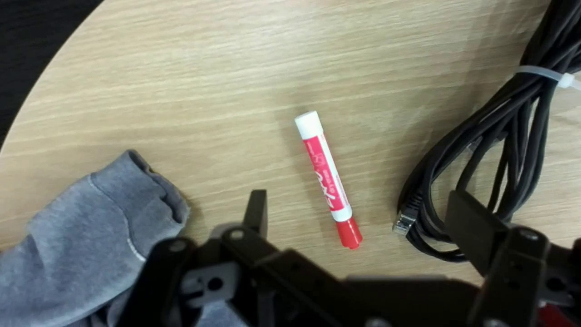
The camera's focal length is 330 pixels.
How far into the scene is the marker located at (x=328, y=176), counting from the camera? Round it. Don't use digits.
Twenty-six centimetres

In this image, which is closer: the spot at (x=456, y=232) or the spot at (x=180, y=183)?
The spot at (x=456, y=232)

Tell me the distance between the spot at (x=75, y=35) and the marker located at (x=328, y=176). Round it. Don't use digits.
Twenty-three centimetres

What distance separates the spot at (x=200, y=127) from the camera? Round it. Don't use digits.
Twenty-seven centimetres

Would the spot at (x=532, y=154) be more than 9.8 centimetres from the camera in this shot?
Yes

Looking at this photo, what's the depth of the spot at (x=227, y=178)? Round it. Don't use digits.
Twenty-eight centimetres

